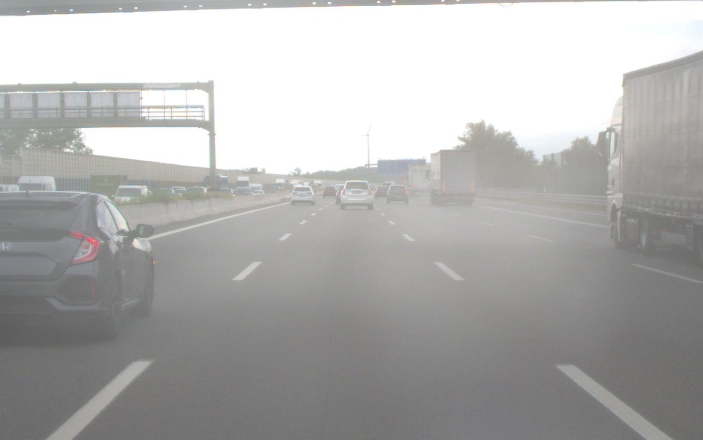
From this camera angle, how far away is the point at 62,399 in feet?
37.3

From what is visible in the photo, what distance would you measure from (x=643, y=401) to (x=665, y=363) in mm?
2567

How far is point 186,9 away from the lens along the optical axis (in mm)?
37626

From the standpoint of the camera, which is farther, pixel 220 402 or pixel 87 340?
pixel 87 340

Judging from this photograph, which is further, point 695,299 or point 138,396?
point 695,299

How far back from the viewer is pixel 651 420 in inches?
416

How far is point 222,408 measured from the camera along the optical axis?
11.0 metres

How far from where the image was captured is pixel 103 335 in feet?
45.6

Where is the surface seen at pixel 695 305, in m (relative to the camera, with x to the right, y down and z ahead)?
(4.44, 1.09, 20.87)

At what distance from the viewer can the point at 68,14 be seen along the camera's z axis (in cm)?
3762

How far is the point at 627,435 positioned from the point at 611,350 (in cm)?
505

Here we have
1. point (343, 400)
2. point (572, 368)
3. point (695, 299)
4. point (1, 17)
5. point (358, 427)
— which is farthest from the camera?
point (1, 17)

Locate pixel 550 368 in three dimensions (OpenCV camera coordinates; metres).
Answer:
(1.68, 1.24, 13.59)

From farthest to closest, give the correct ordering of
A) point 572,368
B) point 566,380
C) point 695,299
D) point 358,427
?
point 695,299
point 572,368
point 566,380
point 358,427

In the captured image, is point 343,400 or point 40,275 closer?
point 343,400

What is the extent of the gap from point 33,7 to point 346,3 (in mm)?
6974

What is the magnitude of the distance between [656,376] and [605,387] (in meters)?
0.89

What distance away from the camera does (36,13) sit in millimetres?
37521

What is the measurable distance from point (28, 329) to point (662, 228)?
2328 cm

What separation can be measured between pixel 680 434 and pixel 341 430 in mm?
2102

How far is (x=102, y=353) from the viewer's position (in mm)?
14035

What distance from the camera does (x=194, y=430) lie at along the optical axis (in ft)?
32.9

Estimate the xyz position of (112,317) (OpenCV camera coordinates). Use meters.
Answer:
(-1.96, 0.79, 13.24)
